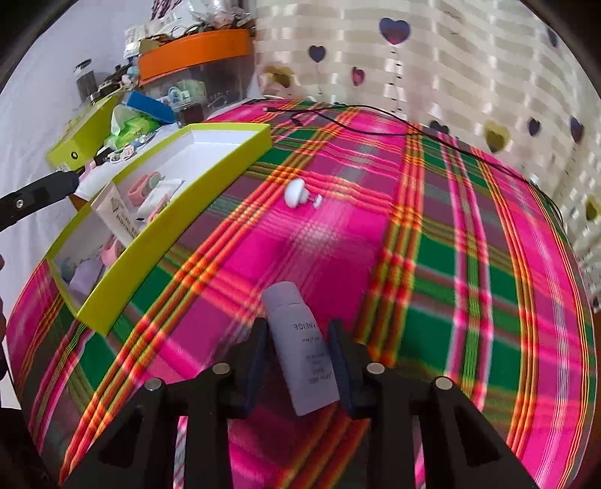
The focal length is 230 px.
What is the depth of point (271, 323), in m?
0.115
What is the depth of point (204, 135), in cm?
29.1
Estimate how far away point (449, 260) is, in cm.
16.0
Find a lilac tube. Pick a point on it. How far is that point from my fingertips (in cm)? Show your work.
Where the fingertips would meet: pixel (300, 328), depth ≈ 12.9 cm
Lilac tube: pixel (301, 346), depth ≈ 10.5 cm
Ahead = object depth − fingertip depth = 10.5 − 12.9 = -2.4 cm
Right of the fingertips ≈ 0.0 cm
Down from the fingertips ≈ 0.2 cm
Total distance = √(ahead² + right² + down²) = √((-2.4)² + 0.0² + 0.2²) = 2.4 cm
